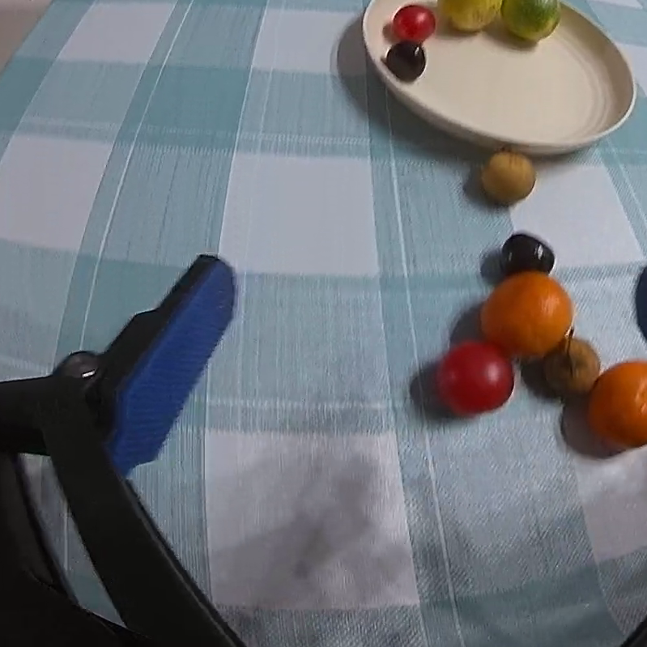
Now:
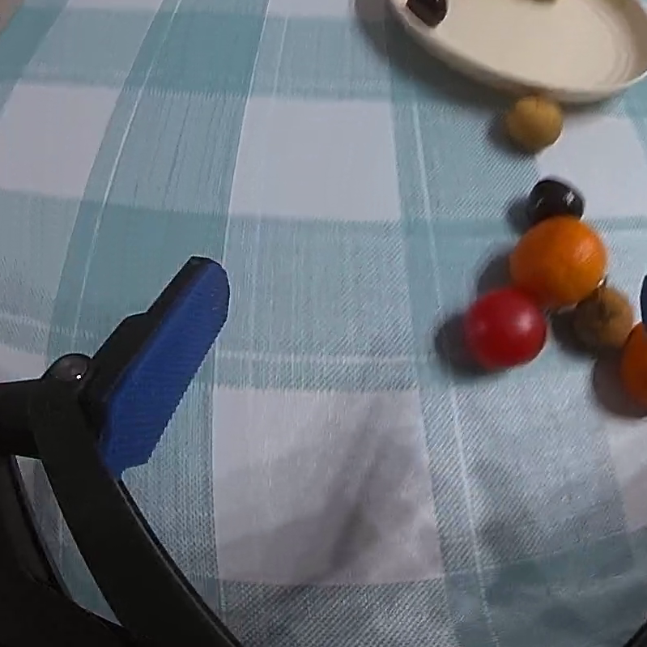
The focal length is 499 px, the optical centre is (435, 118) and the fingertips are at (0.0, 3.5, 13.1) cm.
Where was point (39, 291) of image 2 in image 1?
[41, 338]
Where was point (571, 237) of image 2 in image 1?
[538, 293]
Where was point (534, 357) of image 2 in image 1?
[503, 404]
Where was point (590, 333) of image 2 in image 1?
[558, 381]
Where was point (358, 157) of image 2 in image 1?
[338, 213]
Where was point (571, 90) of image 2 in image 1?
[545, 143]
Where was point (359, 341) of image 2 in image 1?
[339, 389]
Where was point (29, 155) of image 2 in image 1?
[27, 207]
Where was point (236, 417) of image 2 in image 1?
[226, 457]
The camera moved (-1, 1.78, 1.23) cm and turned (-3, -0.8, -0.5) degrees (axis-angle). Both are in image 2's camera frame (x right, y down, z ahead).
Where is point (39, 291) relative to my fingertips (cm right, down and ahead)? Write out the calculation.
Same point in image 1: (41, 338)
Lens distortion: too large to triangulate
Depth ≈ 16.8 cm
Right of the camera ≈ -18.6 cm
Down from the camera ≈ 8.1 cm
Offset = (right, down, depth) − fingertips = (-18.6, 8.1, 16.8) − (0.0, 3.5, 13.1) = (-18.6, 4.6, 3.7) cm
Is that point where the fingertips would close? no
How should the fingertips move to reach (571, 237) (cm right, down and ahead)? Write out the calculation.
Same point in image 1: (538, 293)
Lens distortion: small
Corrected for the turn = (538, 293) rotated by (3, 0.8, 0.5) degrees = (542, 266)
Parallax in x = 542 − 571 = -29 px
Pixels from centre = 542 − 435 = 107 px
Depth = (focal length × move right − pixels from centre × move ahead) / parallax = (499 × (-1) − 107 × 1.23) / (-29) = (-499 − 131.61) / (-29) = -630.61 / (-29) = 21.7 cm
Right of the camera ≈ 6.2 cm
Down from the camera ≈ 5.5 cm
Offset = (right, down, depth) − fingertips = (6.2, 5.5, 21.7) − (0.0, 3.5, 13.1) = (6.2, 2.0, 8.6) cm
Is that point where the fingertips would close? no
